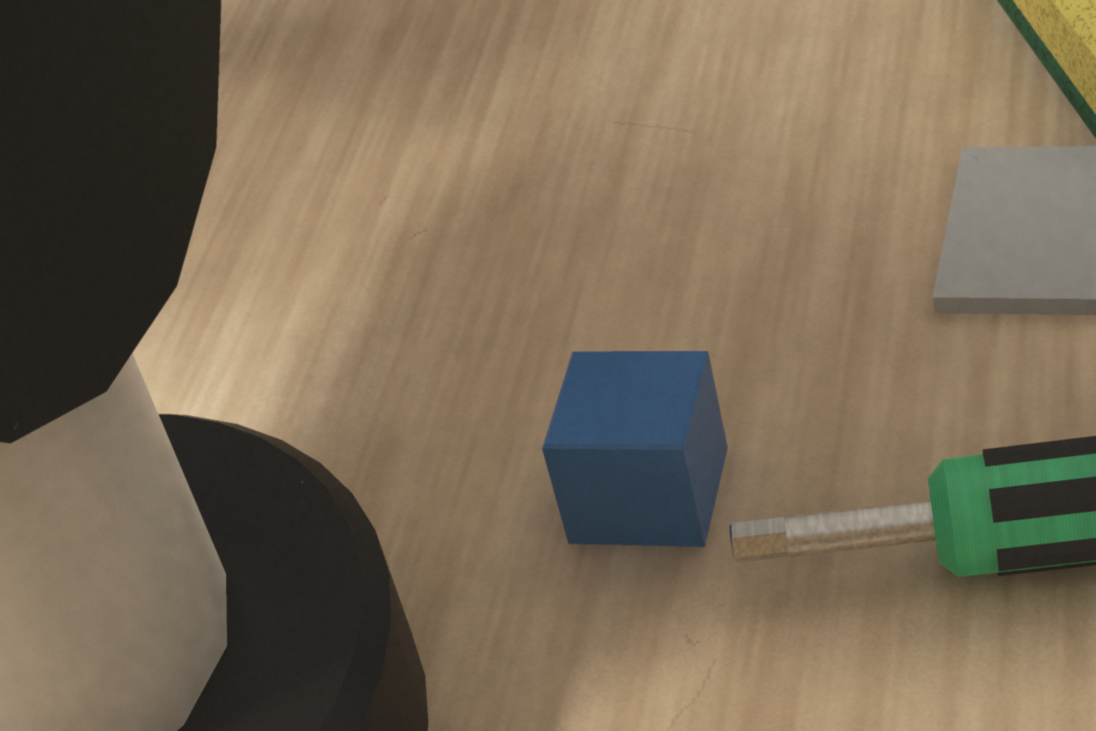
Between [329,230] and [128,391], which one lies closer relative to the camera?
[128,391]

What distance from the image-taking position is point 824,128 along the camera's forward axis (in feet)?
1.68

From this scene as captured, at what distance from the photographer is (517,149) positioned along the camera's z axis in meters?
0.53

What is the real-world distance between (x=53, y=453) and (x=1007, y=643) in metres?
0.17

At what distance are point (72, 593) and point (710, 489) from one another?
0.13 metres

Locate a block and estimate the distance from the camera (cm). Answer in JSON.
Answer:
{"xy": [636, 448], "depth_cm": 40.7}

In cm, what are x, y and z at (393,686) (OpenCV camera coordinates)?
(-2.6, 5.3, 37.7)

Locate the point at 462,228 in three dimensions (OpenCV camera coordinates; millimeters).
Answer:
(-19, -31, 511)

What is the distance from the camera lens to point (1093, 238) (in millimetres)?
459

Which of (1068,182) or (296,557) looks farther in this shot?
(1068,182)

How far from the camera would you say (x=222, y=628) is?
37.7 centimetres

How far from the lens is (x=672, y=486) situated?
1.351 feet

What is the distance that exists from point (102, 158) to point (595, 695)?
14.6 cm

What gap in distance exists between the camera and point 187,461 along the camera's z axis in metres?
0.41

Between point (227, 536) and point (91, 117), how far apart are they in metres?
0.12

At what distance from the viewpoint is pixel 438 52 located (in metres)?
0.57

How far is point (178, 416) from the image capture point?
0.43 m

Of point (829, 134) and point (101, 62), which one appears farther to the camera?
point (829, 134)
